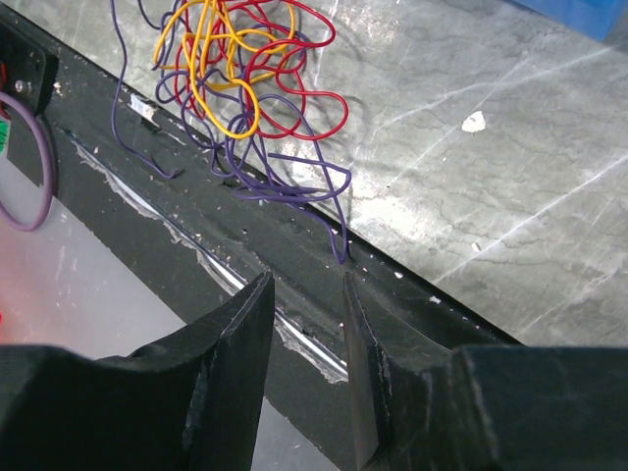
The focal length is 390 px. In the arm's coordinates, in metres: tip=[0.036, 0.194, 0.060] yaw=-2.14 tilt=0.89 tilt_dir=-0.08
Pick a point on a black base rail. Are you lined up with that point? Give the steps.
Black base rail: pixel (245, 265)
Going straight down, the gripper lands at: (368, 258)
Error right in the picture ≈ -0.080 m
Error up in the picture ≈ -0.011 m
Picture right, in the arm's axes = (cos(yaw), sin(yaw)) = (cos(-2.14), sin(-2.14)) = (-0.539, -0.842)
Picture up, in the arm's axes = (-sin(yaw), cos(yaw)) = (0.842, -0.539)
Move = error right × picture right + error up × picture up = -0.080 × (-0.539, -0.842) + (-0.011) × (0.842, -0.539) = (0.034, 0.073) m
Target = tip + move = (0.036, 0.194) + (0.034, 0.073) = (0.070, 0.267) m
Distance to move = √(0.034² + 0.073²) = 0.081 m
Lined up (within 0.02 m)? 0.081 ≥ 0.02, so no
